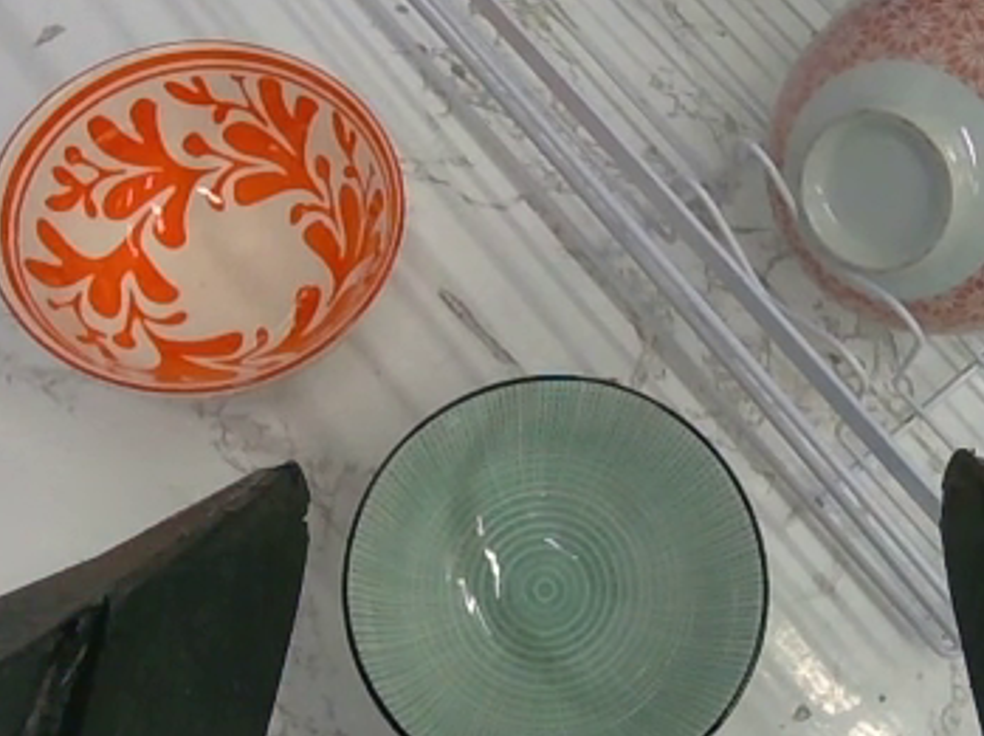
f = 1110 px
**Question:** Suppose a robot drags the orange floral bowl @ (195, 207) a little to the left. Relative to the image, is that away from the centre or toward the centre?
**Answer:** away from the centre

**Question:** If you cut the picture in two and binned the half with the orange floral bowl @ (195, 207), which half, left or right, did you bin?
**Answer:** left

